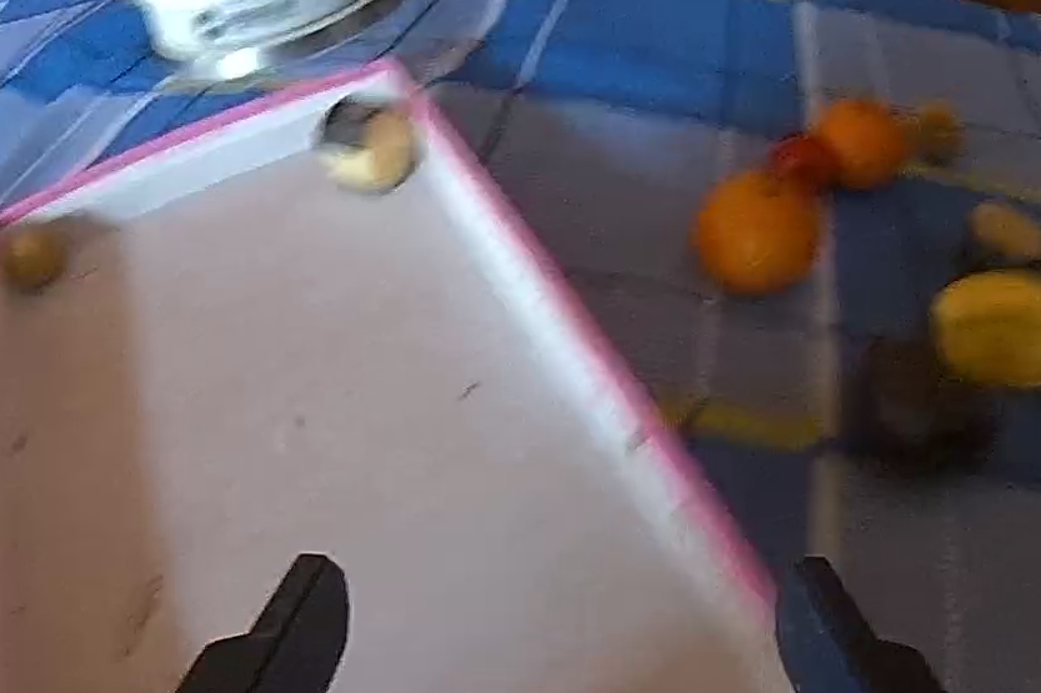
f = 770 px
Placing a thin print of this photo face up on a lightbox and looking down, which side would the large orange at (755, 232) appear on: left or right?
right

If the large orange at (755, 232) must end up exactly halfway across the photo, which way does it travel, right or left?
left

